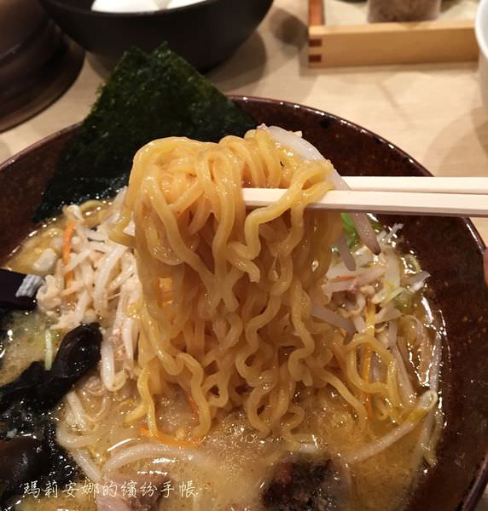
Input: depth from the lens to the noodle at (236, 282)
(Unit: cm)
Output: 26.1cm
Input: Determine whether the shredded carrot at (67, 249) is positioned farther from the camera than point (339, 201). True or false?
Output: true
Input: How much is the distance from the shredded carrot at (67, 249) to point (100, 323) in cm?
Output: 3.6cm
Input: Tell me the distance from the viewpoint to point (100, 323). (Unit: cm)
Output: 31.2cm
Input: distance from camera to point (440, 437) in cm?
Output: 27.7cm
